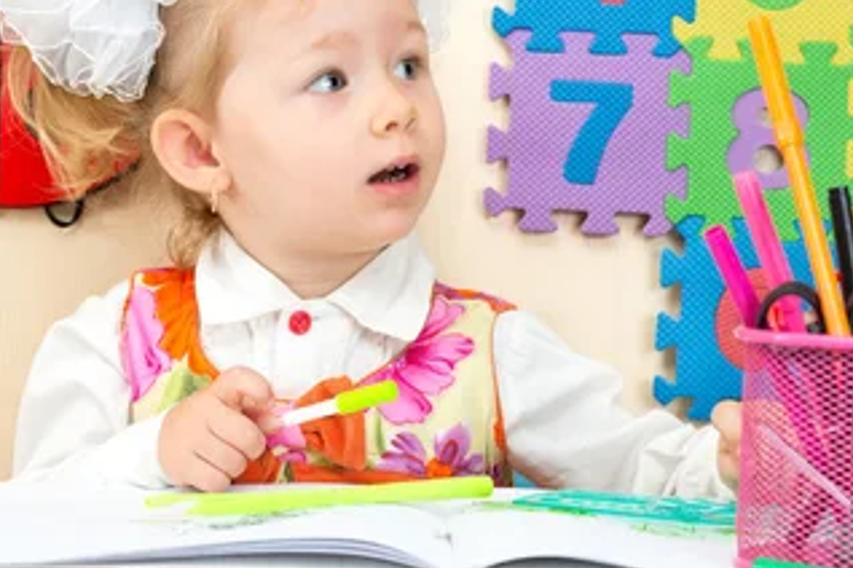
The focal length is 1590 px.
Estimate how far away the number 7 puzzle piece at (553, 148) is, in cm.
120.0
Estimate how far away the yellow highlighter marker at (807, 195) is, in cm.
79.7
